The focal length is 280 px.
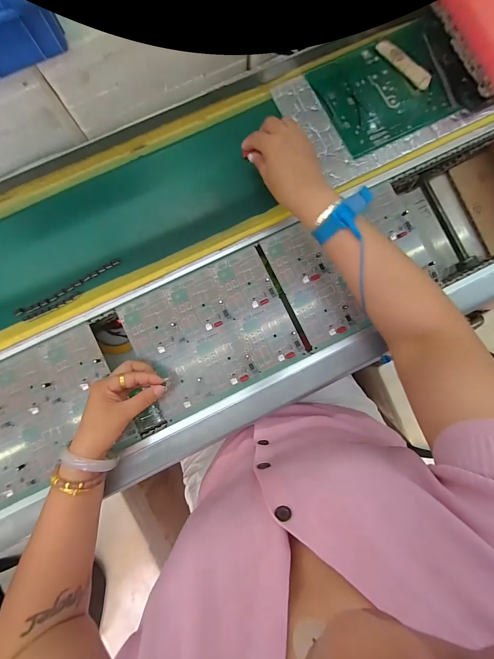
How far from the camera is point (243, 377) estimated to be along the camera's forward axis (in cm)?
39.4

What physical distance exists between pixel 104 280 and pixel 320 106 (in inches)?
15.84

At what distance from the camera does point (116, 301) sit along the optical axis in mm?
393

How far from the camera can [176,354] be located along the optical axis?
395 mm

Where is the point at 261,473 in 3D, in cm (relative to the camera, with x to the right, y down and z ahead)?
(1.5, 15.5, 30.2)

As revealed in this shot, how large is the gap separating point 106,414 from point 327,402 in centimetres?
36.6

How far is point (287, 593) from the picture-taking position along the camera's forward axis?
8.07 inches

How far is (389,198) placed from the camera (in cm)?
42.7

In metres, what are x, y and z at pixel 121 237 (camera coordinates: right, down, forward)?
(-0.210, -0.154, 0.470)

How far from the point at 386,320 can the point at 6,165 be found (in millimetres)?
597

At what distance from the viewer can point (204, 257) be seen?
0.404 metres

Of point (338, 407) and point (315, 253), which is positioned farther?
point (338, 407)

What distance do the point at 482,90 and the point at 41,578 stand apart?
2.651ft

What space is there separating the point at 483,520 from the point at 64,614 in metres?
0.405

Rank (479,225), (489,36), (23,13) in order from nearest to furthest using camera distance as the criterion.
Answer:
(23,13) → (489,36) → (479,225)

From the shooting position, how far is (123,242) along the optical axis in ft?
1.552

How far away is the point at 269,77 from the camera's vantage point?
1.361ft

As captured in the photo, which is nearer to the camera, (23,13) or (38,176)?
(23,13)

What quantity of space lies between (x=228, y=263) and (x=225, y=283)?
0.031 m

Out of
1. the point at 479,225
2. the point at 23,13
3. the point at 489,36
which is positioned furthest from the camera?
the point at 479,225

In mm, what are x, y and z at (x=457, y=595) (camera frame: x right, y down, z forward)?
(125, 159, 167)

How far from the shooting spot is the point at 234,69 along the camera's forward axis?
46.3 centimetres
